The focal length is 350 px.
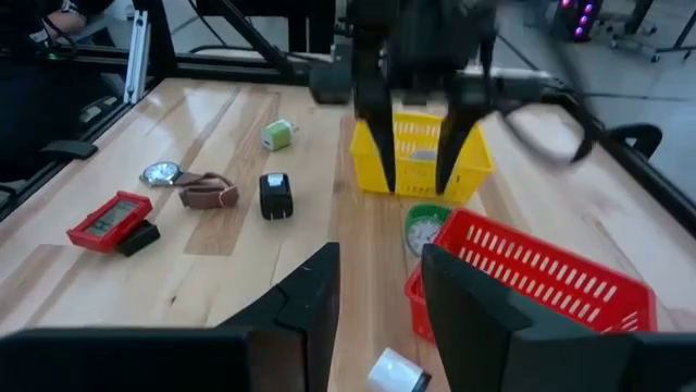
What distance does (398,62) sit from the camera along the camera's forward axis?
25.8 centimetres

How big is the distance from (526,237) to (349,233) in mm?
163

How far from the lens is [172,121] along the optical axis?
51.4 cm

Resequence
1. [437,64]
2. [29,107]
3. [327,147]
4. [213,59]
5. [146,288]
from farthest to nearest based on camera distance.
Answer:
[213,59] > [29,107] > [327,147] > [146,288] > [437,64]

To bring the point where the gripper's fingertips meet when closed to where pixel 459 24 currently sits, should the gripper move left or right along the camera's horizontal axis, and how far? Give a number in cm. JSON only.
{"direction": "right", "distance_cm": 6.0}

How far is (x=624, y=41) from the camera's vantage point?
4031 mm

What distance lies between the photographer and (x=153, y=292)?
294 mm

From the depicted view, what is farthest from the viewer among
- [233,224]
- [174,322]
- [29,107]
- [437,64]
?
[29,107]

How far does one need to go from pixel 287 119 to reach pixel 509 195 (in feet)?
1.086

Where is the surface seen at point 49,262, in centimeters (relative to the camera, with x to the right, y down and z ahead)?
(-26.4, 5.8, 30.9)

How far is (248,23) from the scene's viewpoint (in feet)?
1.951

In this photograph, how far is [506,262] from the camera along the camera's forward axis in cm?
30.5

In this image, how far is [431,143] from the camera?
1.527 feet

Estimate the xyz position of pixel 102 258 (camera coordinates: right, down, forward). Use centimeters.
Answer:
(-22.2, 5.6, 31.7)

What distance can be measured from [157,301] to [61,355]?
290mm

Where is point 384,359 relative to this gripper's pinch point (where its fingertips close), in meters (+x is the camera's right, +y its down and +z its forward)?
(0.014, 0.089, 0.123)

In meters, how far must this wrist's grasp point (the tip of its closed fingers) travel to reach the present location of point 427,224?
0.233

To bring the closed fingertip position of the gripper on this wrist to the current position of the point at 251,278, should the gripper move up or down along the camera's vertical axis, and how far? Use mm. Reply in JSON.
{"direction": "down", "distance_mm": 53}

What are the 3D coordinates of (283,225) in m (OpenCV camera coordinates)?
(-0.066, 0.030, 0.364)

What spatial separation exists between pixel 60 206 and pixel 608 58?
4.722 m

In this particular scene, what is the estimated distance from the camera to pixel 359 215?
1.257 ft

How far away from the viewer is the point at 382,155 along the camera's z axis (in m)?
0.289

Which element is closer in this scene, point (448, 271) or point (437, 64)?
point (448, 271)

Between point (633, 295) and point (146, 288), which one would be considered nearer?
point (633, 295)

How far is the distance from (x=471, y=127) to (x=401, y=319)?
0.164 m

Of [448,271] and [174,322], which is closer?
[448,271]

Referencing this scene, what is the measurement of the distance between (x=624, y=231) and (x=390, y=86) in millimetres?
322
